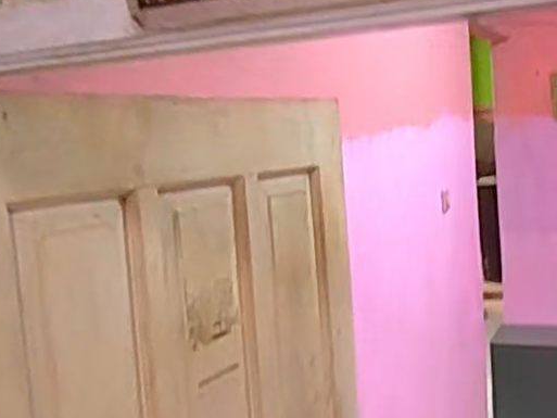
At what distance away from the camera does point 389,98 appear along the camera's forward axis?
7.890 feet

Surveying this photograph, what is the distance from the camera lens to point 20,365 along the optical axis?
89.3 cm

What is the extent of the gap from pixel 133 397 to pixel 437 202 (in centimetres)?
191.0

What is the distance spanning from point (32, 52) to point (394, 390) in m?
2.191

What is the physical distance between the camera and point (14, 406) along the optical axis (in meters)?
0.887

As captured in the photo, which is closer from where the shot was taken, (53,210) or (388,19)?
(388,19)

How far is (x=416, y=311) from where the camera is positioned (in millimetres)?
2664

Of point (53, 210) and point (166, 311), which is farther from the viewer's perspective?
point (166, 311)

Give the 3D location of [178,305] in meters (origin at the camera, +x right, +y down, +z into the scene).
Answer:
(-0.136, 0.136, 1.096)

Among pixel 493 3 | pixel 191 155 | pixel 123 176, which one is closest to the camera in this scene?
pixel 493 3

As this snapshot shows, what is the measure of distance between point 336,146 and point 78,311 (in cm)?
61.1

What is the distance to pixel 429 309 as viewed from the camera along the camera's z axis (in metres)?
2.737

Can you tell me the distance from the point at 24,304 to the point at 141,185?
0.223m

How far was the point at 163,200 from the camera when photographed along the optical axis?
1073mm

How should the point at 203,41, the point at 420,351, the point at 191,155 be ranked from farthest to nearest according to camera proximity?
the point at 420,351 → the point at 191,155 → the point at 203,41

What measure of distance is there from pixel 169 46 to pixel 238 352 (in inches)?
29.89

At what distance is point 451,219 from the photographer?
2.852 m

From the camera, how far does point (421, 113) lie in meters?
2.611

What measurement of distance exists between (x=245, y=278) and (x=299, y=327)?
0.591ft

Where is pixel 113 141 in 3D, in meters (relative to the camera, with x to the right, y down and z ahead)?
(-0.206, -0.088, 0.991)

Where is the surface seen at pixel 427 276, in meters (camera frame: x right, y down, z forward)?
(0.560, 0.252, 2.732)

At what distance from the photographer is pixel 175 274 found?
1.092m
